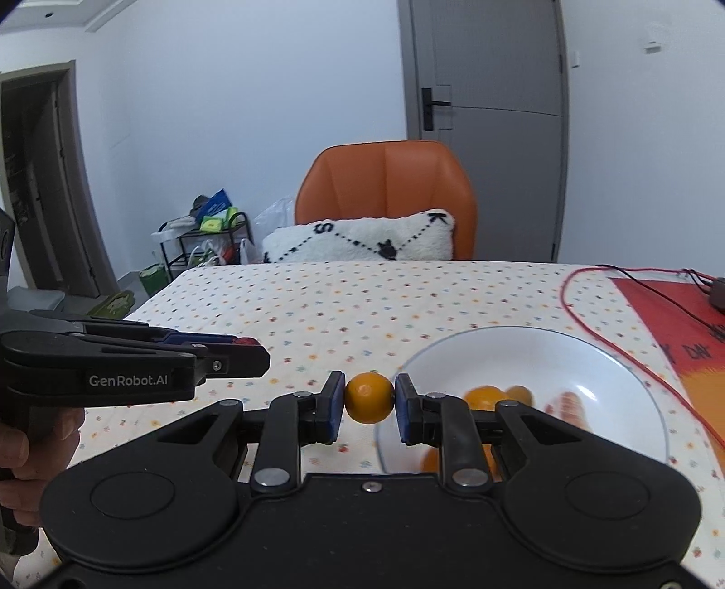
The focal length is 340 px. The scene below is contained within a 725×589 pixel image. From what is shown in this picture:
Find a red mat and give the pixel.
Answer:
(670, 335)

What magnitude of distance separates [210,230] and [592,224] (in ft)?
6.808

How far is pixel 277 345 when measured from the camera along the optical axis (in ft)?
1.153

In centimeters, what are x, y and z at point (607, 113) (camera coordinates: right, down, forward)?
(99.2, -78.2, 100.5)

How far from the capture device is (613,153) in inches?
40.61

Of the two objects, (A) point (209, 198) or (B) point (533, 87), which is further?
(A) point (209, 198)

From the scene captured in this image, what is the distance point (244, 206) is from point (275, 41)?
3.494 feet

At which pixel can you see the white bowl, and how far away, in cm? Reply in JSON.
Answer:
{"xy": [589, 362], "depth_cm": 24.0}

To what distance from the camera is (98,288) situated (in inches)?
88.84

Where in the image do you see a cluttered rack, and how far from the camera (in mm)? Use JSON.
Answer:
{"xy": [204, 239], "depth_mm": 1901}

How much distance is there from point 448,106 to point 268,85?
101.8 cm

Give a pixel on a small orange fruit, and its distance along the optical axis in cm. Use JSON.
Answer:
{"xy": [369, 397], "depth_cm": 12.2}

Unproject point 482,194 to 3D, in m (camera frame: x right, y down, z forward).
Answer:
(0.609, -0.582, 1.741)

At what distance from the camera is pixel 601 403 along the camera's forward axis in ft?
0.710

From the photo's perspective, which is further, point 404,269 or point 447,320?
point 404,269

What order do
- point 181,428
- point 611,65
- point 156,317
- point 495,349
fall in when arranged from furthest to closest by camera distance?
1. point 611,65
2. point 156,317
3. point 495,349
4. point 181,428

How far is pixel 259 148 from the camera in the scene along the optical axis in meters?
1.793

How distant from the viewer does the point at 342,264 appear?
0.530 meters

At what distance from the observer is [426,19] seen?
129.4 centimetres

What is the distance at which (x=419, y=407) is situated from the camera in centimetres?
9.9

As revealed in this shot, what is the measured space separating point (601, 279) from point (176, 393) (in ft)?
1.731
